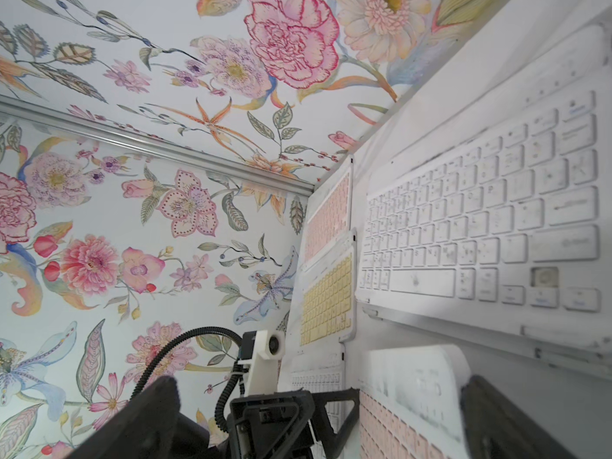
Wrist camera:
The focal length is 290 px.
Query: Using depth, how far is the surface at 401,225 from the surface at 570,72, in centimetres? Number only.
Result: 15.9
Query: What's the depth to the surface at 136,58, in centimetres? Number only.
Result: 47.4
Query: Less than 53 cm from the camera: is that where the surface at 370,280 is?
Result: Yes.
